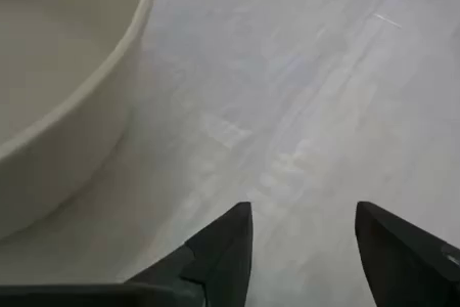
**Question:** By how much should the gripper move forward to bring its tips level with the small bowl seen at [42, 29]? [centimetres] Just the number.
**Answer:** 10

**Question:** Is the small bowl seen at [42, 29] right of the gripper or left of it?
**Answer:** left

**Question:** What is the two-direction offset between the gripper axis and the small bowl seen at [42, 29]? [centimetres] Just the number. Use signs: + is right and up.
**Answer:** -14, 6

